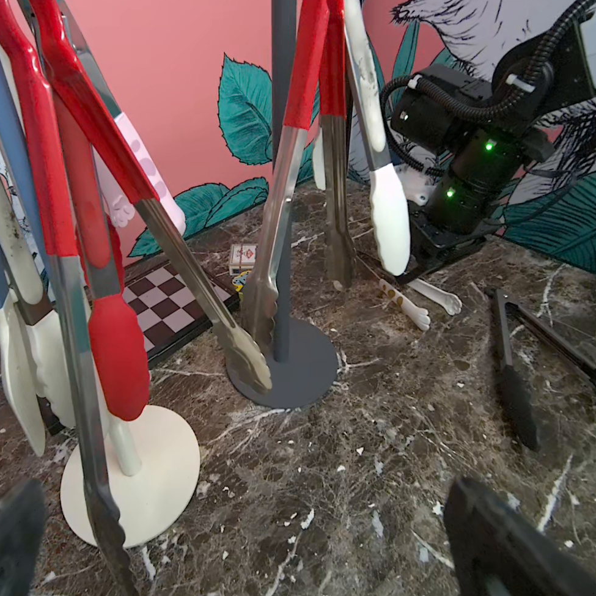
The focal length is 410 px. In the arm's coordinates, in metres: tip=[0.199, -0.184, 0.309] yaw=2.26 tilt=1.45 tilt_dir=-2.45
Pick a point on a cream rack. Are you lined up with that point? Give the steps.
Cream rack: at (145, 480)
Going straight down, the gripper lands: below the picture
Gap right in the picture ≈ -0.115 m
Gap up in the picture ≈ 0.176 m
Picture right, in the arm's axes = (cos(yaw), sin(yaw)) = (cos(2.26), sin(2.26)) = (-0.636, 0.772)
Picture up, in the arm's axes = (-sin(yaw), cos(yaw)) = (-0.772, -0.636)
Move = gap right × picture right + gap up × picture up = -0.115 × (-0.636, 0.772) + 0.176 × (-0.772, -0.636) = (-0.063, -0.201) m
New position = tip + move = (0.199, -0.184) + (-0.063, -0.201) = (0.136, -0.385) m
Length of the move = √((-0.063)² + (-0.201)²) = 0.211 m
Lined up (within 0.02 m)? 0.211 ≥ 0.02, so no
